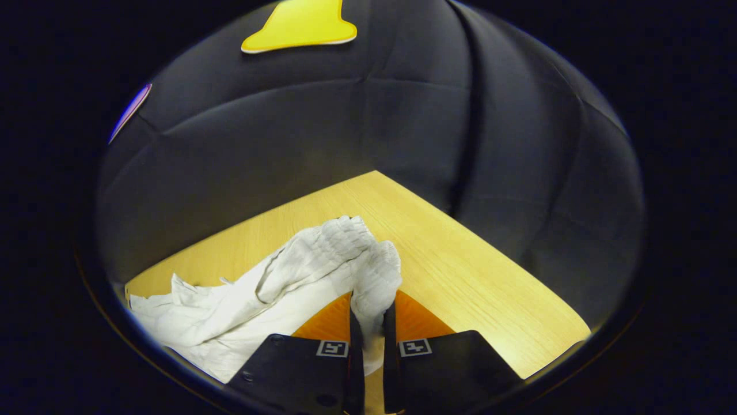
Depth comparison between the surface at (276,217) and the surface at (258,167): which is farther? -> The surface at (276,217).
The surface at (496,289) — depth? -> About 14.2 cm.
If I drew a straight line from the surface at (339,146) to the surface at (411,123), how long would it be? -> About 15.7 cm.
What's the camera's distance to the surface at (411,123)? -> About 32.3 cm.
